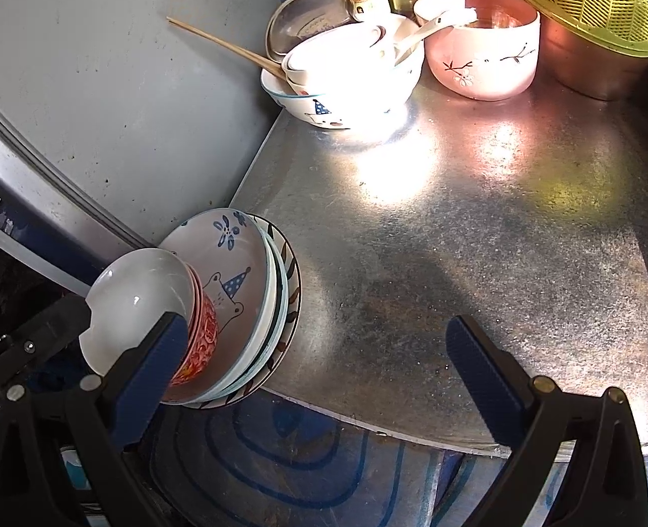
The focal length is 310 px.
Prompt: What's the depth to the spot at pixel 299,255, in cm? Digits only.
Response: 29.9

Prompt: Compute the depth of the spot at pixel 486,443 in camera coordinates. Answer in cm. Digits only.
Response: 17.6

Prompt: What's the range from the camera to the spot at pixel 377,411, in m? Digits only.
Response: 0.215

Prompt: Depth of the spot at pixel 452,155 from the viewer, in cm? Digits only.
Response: 28.6

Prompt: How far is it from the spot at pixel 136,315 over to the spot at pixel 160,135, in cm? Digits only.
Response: 21.7

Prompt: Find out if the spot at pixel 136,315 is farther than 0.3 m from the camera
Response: No.

